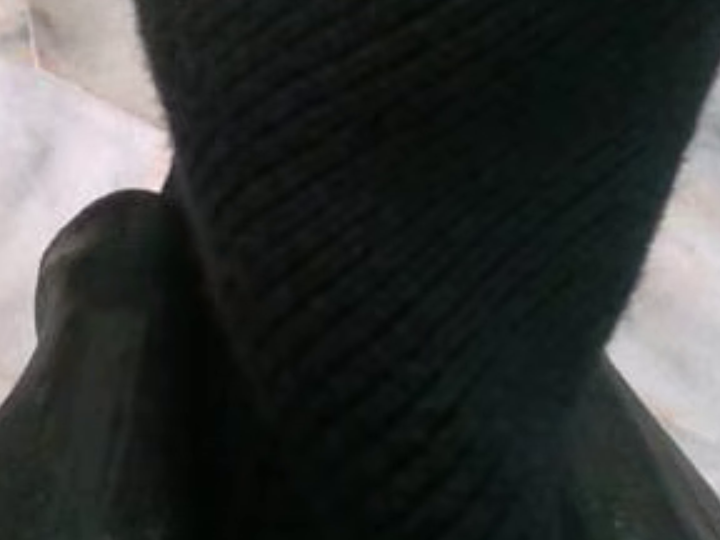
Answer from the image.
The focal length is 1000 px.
[INFO] the surface at (118,206) z distance from camera (cm): 8.1
[INFO] proximity winner the surface at (241,53) vs the surface at (1,228): surface at (241,53)
[INFO] the surface at (713,313) z-depth (cm): 93.6
